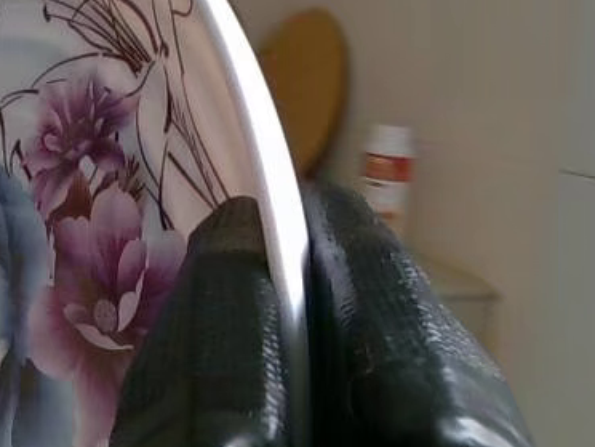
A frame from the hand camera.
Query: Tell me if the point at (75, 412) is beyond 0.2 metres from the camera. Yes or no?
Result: No
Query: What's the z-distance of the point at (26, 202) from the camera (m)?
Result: 0.132 metres or so.
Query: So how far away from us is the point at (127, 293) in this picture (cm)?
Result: That's 12.0 centimetres.
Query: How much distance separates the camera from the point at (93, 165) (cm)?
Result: It's roughly 12.3 centimetres from the lens.
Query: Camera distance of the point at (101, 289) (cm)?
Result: It's roughly 12.4 centimetres from the lens.
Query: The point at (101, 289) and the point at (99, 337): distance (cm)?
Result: Straight line: 0.9 centimetres.
